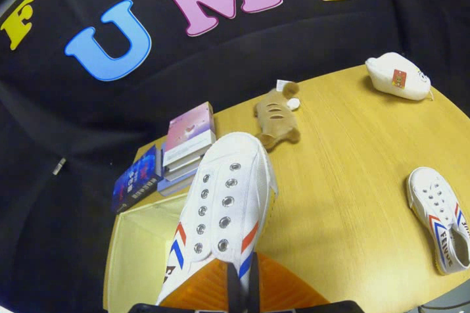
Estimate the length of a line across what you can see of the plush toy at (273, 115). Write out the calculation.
Real size ≈ 10.4 cm
Opposite edges: (256, 116), (294, 115)
Size in the image = √((294 - 256)² + (116 - 115)²) = 38 px
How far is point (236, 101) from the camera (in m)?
0.806
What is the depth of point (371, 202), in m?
0.358
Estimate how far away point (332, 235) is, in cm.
35.4
